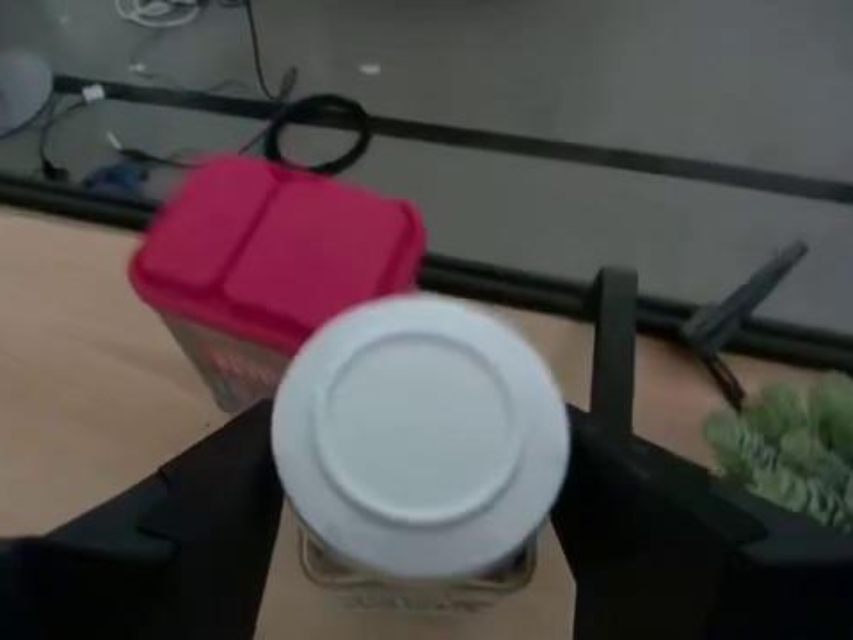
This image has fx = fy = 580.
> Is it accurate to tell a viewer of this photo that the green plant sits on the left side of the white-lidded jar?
no
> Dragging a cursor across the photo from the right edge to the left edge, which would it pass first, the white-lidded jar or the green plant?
the green plant
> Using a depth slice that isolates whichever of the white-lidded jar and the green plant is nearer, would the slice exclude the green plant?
yes
